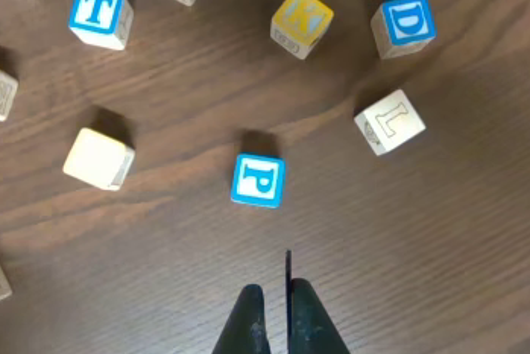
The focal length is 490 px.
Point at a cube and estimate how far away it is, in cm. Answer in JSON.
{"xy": [302, 18], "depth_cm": 32.3}
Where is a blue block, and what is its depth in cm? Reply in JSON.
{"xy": [261, 170], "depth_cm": 30.8}
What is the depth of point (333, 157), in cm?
34.3
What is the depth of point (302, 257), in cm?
33.3
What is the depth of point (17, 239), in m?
0.326
